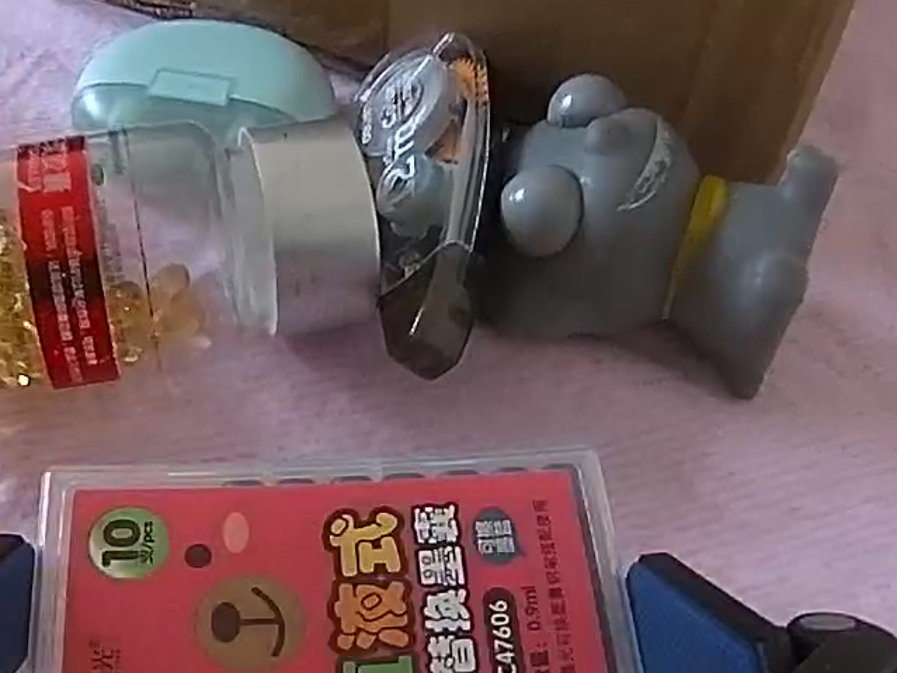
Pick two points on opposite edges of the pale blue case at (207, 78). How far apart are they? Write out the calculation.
Real span ≈ 5.7 cm
Opposite edges: (80, 71), (333, 86)
Apparent span = sqrt((333 - 80)^2 + (86 - 71)^2) = 253 px
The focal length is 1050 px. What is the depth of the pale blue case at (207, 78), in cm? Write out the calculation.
Depth = focal length * real span / apparent span = 1050 * 5.7 / 253 = 23.7 cm
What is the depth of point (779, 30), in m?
0.189
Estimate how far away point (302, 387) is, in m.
0.200
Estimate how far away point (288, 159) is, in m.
0.182
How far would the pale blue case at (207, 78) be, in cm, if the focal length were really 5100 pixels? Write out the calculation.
Depth = focal length * real span / apparent span = 5100 * 5.7 / 253 = 114.9 cm
